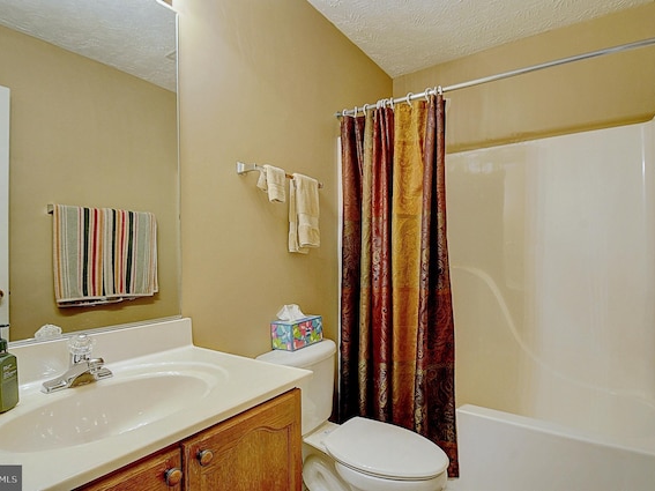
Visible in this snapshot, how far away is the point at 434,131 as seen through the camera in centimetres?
181

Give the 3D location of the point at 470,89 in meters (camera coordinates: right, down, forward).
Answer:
(0.90, -0.98, 2.50)

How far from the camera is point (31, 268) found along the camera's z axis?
0.94 meters

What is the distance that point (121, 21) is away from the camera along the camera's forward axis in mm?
1167

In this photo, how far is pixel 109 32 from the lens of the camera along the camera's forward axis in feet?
3.72

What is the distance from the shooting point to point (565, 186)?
6.88 feet

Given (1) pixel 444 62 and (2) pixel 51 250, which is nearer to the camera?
(2) pixel 51 250

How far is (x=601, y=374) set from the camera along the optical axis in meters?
1.97

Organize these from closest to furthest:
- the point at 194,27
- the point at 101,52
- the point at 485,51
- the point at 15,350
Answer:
the point at 15,350
the point at 101,52
the point at 194,27
the point at 485,51

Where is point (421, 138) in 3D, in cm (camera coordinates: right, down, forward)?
(44, -51, 186)

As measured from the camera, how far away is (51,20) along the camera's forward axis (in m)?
1.00

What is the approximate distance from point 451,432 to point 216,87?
1768 mm

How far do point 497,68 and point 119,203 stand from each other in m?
2.33

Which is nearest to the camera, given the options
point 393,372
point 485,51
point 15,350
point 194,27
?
point 15,350

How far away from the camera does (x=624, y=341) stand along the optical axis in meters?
1.93

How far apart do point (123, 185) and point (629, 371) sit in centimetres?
232

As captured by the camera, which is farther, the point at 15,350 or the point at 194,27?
the point at 194,27

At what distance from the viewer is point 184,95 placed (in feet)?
4.30

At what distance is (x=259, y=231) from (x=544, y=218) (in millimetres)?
1544

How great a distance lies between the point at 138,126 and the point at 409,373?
1.56 m

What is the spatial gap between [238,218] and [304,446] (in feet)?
3.25

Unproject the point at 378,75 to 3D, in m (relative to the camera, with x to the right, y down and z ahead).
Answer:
(0.33, -1.13, 2.61)

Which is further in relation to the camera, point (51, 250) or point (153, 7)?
point (153, 7)
